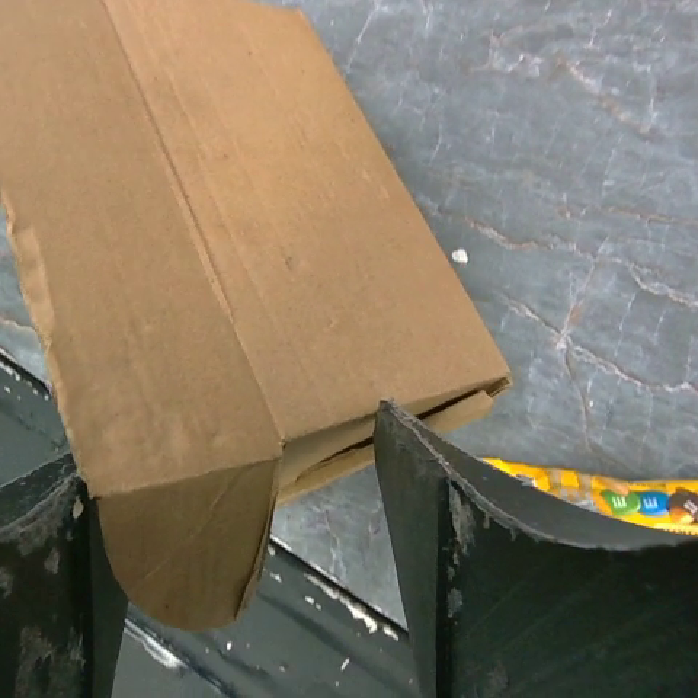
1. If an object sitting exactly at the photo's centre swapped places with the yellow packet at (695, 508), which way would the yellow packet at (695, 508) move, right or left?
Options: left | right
left
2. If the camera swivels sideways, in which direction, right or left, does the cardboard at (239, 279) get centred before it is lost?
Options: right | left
left
